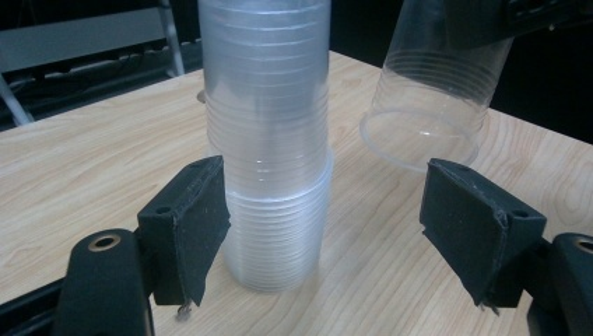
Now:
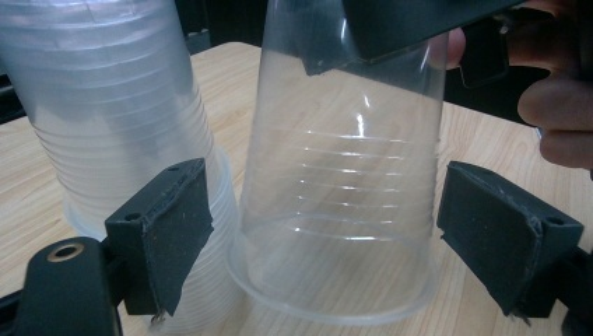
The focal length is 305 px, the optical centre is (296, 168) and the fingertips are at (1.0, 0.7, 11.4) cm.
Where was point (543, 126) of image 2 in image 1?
out of view
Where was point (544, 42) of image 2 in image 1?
out of view
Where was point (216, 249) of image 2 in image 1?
[302, 227]
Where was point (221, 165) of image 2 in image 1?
[327, 156]
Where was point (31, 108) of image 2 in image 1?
[213, 82]
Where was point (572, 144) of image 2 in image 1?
out of view
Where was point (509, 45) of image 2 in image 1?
out of view
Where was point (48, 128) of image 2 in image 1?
[220, 98]
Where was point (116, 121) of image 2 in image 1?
[267, 102]
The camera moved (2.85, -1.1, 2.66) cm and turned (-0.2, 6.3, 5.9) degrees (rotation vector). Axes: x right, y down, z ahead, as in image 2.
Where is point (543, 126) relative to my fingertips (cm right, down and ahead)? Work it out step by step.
In image 1: out of view, so can't triangulate
Depth by eye ≈ 10.7 cm
Right of the camera = (x − centre x) × depth / focal length = (543 − 296) × 10.7 / 305 = 8.7 cm
Down from the camera = (y − centre y) × depth / focal length = (126 − 168) × 10.7 / 305 = -1.5 cm
Offset = (right, down, depth) − fingertips = (8.7, -1.5, 10.7) − (1.0, 0.7, 11.4) = (7.7, -2.2, -0.7) cm
Between the fingers? no
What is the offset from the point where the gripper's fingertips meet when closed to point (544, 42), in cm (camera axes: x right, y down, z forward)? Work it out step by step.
In image 1: out of view, so can't triangulate
Depth by eye ≈ 11.4 cm
Right of the camera ≈ 9.4 cm
Down from the camera ≈ -4.8 cm
Offset = (right, down, depth) − fingertips = (9.4, -4.8, 11.4) − (1.0, 0.7, 11.4) = (8.4, -5.5, 0.0) cm
Between the fingers? no
